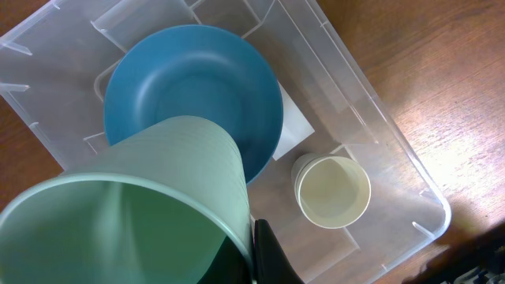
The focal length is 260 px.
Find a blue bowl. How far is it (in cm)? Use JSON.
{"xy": [193, 72], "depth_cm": 33.3}
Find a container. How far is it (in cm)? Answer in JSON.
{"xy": [64, 50], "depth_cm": 27.1}
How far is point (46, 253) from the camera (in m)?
0.094
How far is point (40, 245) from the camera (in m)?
0.092
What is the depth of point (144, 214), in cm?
13.6
